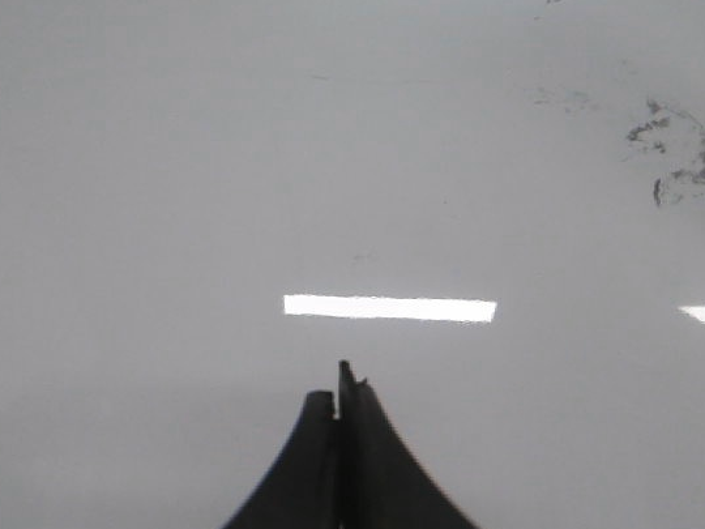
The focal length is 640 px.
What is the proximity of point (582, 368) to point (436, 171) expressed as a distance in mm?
126

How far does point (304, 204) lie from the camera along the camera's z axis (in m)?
0.341

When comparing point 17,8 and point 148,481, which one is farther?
point 17,8

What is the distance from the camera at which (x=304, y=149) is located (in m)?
0.345

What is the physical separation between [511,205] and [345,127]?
9.8cm

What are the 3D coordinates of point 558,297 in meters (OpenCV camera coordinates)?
(0.106, 0.017, 0.338)

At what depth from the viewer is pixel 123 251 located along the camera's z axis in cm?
33.5

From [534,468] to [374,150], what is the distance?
0.182 metres

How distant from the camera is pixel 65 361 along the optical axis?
0.327m

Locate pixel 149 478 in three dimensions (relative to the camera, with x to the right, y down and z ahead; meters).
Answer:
(-0.102, 0.107, 0.322)

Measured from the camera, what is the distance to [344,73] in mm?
352

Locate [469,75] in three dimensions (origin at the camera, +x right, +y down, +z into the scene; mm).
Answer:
(64, -103, 354)

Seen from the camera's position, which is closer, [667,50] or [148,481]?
[148,481]

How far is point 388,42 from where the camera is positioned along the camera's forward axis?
355mm

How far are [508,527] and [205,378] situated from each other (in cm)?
16.8

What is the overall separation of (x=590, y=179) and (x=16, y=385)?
31.7 cm

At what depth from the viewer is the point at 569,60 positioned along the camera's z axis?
0.356 m

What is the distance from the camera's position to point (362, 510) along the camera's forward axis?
3.07 inches

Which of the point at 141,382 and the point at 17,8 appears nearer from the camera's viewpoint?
the point at 141,382

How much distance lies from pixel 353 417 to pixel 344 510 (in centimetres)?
1.4

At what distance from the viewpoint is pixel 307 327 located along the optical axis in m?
0.333
